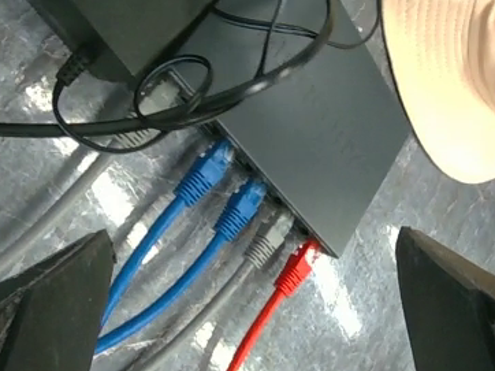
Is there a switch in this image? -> yes
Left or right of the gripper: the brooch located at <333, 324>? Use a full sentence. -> I don't see a brooch.
